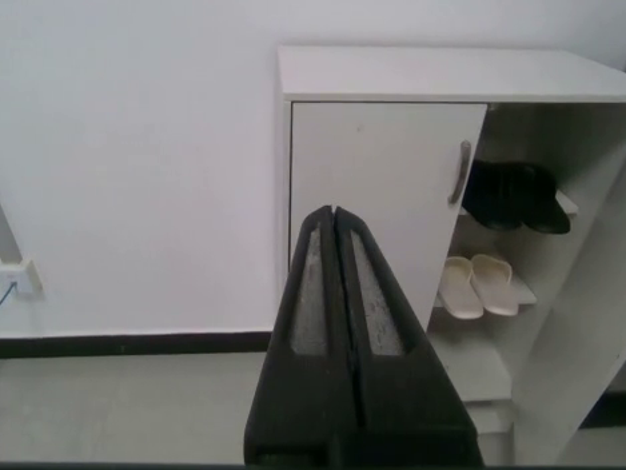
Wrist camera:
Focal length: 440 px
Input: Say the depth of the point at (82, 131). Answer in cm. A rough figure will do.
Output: About 64 centimeters
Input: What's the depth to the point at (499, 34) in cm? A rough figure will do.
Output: About 63 centimeters
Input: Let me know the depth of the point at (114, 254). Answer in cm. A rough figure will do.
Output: About 77 centimeters
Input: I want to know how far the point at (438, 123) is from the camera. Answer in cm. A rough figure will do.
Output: About 45 centimeters
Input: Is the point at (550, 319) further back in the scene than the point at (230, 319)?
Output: No
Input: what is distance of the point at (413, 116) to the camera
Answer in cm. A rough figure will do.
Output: About 44 centimeters
